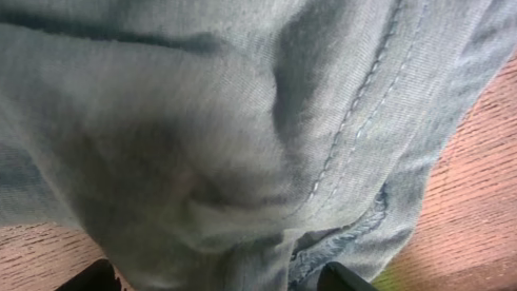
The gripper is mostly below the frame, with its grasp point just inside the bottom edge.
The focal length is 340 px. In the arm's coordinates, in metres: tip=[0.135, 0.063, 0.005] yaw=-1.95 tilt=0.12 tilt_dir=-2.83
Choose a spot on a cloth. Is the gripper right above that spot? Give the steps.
Cloth: pixel (204, 112)
Where the gripper would land: (215, 265)
Offset right in the image ≈ -0.002 m
Offset up in the image ≈ 0.048 m
Image right, in the arm's axes = (cos(yaw), sin(yaw)) = (cos(-1.95), sin(-1.95)) = (-0.370, -0.929)
Image up, in the arm's axes = (-sin(yaw), cos(yaw)) = (0.929, -0.370)
Move = offset right × image right + offset up × image up = -0.002 × (-0.370, -0.929) + 0.048 × (0.929, -0.370) = (0.045, -0.016) m
Goal = tip + move = (0.135, 0.063) + (0.045, -0.016) = (0.180, 0.047) m
Length of the move = √(0.045² + (-0.016)²) = 0.048 m
Lined up (within 0.02 m)? 0.048 ≥ 0.02, so no
